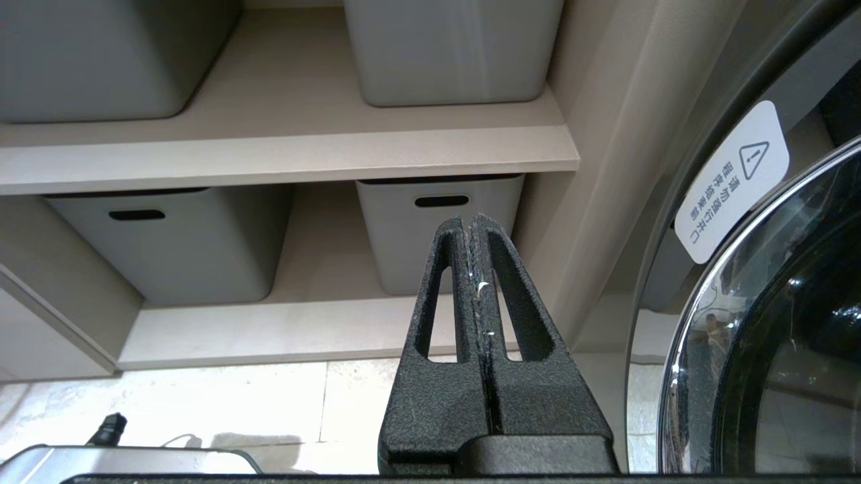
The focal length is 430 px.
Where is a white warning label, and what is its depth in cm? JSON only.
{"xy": [733, 177], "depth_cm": 21.9}
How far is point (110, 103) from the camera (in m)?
0.488
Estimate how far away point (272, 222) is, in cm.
81.3
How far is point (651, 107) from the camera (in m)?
0.341
